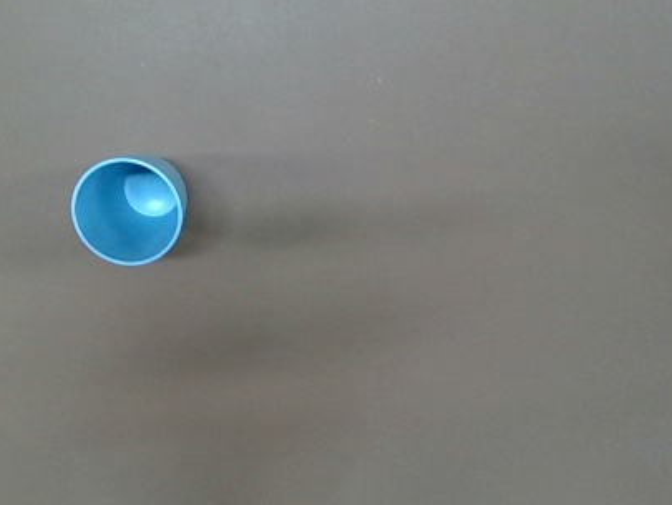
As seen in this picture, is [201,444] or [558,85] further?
[201,444]

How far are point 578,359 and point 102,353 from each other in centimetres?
45.7

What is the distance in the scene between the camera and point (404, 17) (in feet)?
1.764

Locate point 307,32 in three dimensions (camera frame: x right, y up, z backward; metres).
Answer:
(-0.024, 0.179, -0.532)

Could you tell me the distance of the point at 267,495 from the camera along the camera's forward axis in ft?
2.105

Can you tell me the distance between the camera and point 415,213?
0.582 meters

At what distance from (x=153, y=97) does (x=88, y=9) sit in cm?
8.3

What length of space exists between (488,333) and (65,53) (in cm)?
44.8

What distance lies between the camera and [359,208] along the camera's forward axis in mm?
575

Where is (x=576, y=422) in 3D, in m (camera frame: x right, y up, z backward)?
(0.242, -0.172, -0.656)

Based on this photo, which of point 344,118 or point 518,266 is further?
point 518,266

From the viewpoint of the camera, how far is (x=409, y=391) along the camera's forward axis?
0.627m

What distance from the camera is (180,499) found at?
0.632m

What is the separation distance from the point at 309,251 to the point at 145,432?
241 mm

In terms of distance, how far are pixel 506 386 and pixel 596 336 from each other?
9.7 cm

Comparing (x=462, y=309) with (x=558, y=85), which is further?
(x=462, y=309)

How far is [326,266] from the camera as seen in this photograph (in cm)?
58.5

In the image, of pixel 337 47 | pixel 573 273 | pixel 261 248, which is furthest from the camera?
pixel 573 273

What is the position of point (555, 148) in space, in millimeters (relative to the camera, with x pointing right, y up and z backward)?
(191, 90, -580)

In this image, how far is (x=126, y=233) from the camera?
513 mm

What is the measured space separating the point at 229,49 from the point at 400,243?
222 mm

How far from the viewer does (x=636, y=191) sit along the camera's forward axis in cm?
59.9

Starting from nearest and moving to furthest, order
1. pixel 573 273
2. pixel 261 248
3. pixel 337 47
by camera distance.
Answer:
pixel 337 47 → pixel 261 248 → pixel 573 273
